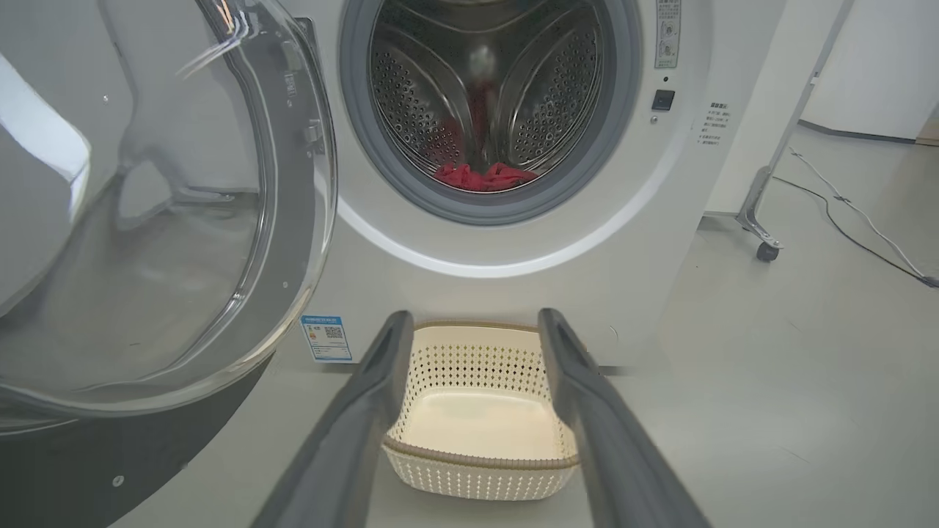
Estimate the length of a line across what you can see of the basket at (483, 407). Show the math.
Real span ≈ 22.4 cm
Edge pixels: (477, 498), (489, 325)
Span in the image = √((489 - 477)² + (498 - 325)²) = 173 px
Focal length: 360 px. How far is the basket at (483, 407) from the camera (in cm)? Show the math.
Depth = focal length × real span / span in the image = 360 × 22.4 / 173 = 46.6 cm
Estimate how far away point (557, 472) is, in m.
0.388
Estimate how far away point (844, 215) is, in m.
1.366
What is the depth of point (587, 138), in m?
0.427
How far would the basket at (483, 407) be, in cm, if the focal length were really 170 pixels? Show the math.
Depth = focal length × real span / span in the image = 170 × 22.4 / 173 = 22.0 cm
